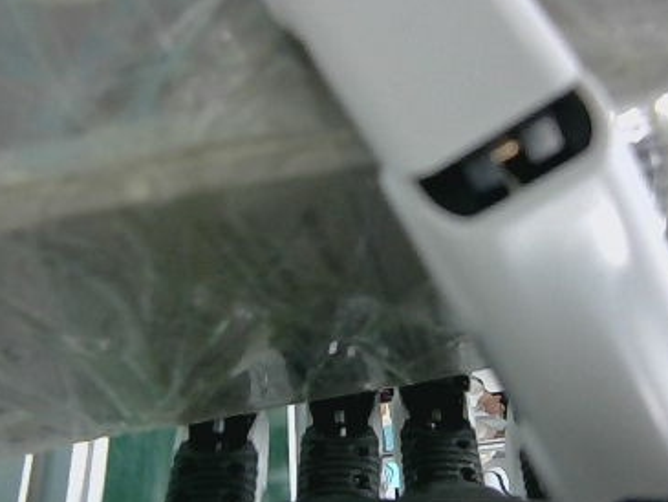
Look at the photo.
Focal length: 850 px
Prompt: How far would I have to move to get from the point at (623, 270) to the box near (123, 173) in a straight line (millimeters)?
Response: 60 mm

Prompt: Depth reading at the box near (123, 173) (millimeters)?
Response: 105 mm

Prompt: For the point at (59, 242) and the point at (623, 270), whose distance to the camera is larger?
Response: the point at (59, 242)

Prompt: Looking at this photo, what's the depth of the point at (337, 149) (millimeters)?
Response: 101 mm

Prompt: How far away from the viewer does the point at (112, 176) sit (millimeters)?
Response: 105 mm

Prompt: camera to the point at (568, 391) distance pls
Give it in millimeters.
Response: 83 mm

